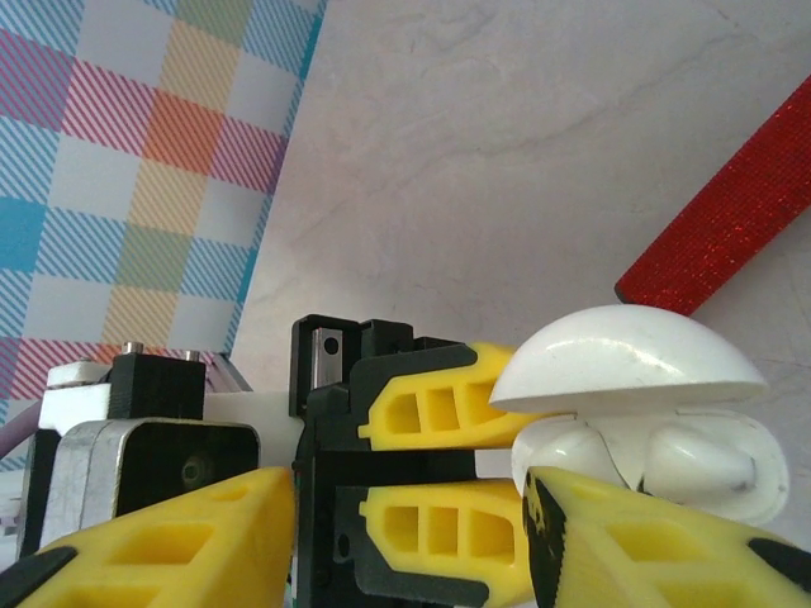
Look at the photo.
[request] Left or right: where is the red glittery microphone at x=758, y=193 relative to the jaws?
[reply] right
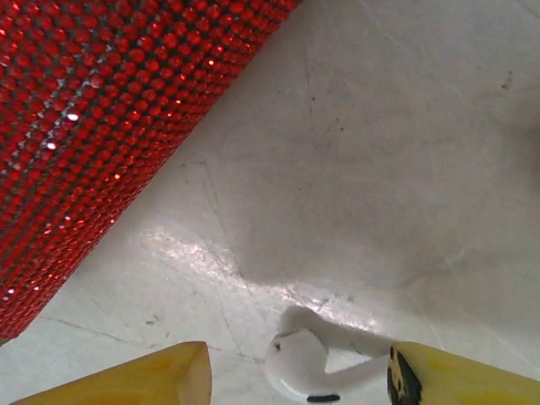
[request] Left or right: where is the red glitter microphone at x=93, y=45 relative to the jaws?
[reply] left
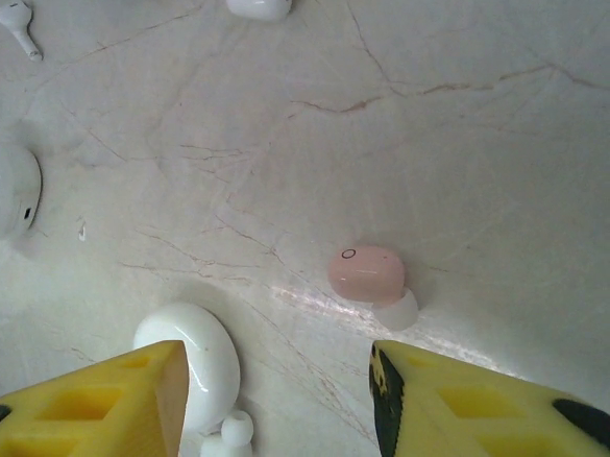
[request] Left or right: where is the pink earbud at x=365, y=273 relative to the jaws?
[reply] right
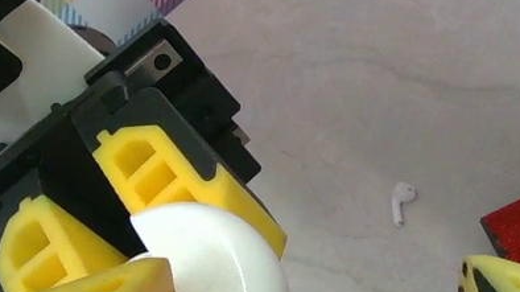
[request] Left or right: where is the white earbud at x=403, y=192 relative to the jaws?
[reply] right
